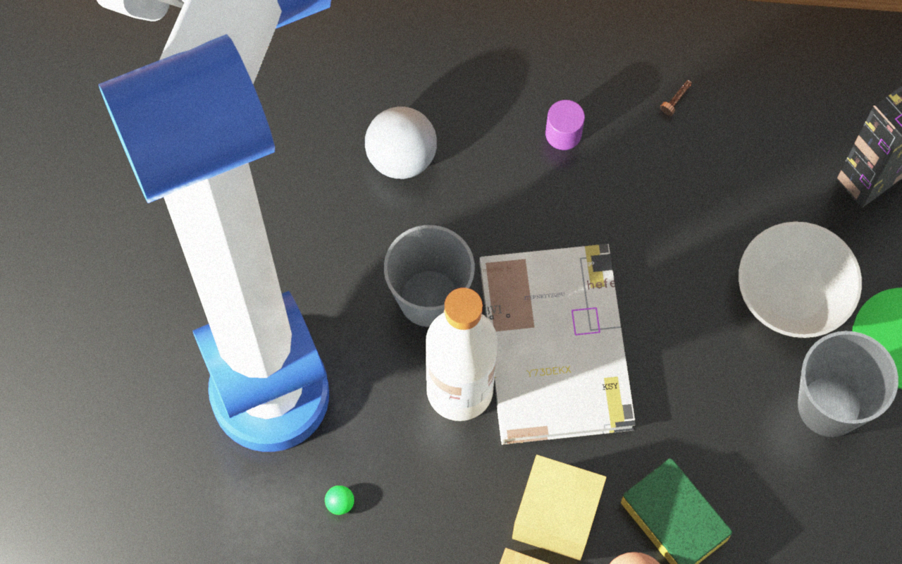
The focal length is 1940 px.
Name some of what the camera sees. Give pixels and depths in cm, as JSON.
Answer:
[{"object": "cube", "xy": [558, 507], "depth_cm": 165.7}, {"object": "bowl", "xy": [800, 279], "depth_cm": 179.1}]

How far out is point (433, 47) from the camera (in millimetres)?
1873

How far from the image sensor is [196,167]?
3.984ft

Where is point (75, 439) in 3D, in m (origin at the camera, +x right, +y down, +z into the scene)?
(-0.337, 0.141, 1.739)

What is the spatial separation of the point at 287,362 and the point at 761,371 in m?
0.449

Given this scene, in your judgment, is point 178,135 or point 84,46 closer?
point 178,135

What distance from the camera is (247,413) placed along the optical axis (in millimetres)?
1712

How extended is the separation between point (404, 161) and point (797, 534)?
1.596 ft

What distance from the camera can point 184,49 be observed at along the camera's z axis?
1231 mm

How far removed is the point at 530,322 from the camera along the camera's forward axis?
5.778 feet

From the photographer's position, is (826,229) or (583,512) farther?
(826,229)

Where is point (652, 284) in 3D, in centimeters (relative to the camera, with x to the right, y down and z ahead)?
(18.6, 0.2, 179.3)

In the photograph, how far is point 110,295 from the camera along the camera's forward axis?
178.6 cm

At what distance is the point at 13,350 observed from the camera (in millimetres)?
1767

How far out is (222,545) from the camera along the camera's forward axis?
170.7cm

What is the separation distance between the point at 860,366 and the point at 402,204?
446 mm

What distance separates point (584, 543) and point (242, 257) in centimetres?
44.4
